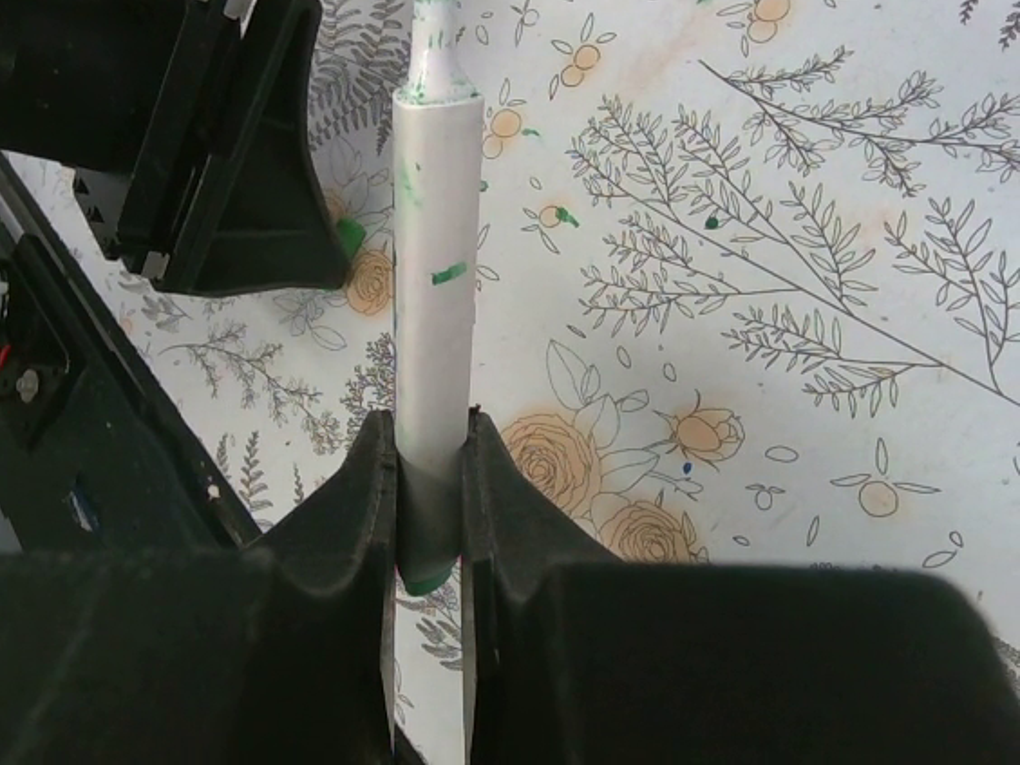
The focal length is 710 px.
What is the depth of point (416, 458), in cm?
11.7
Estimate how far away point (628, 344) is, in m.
0.229
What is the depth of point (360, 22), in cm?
31.4
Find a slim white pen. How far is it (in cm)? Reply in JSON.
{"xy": [438, 109], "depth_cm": 9.1}
